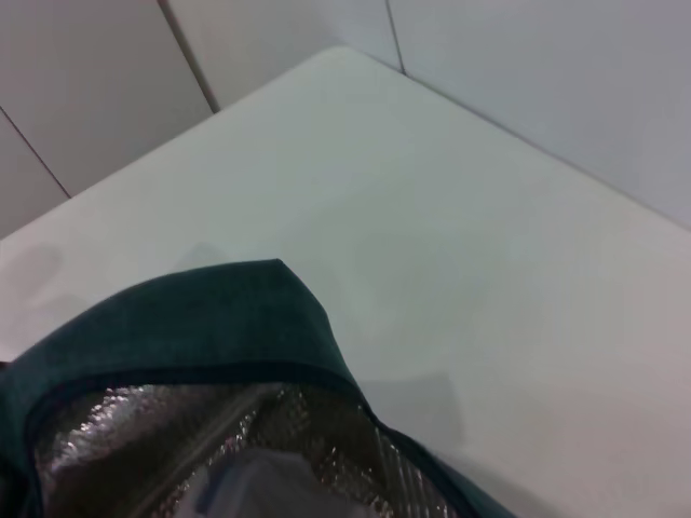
Ranking pixel (79, 220) and pixel (497, 130) by depth, the farther comes out as pixel (79, 220).
Ranking pixel (38, 241) and pixel (126, 130) by depth, the farther comes out as pixel (126, 130).
Ranking pixel (454, 369) and pixel (370, 100) by depth, the farther comes out as pixel (370, 100).
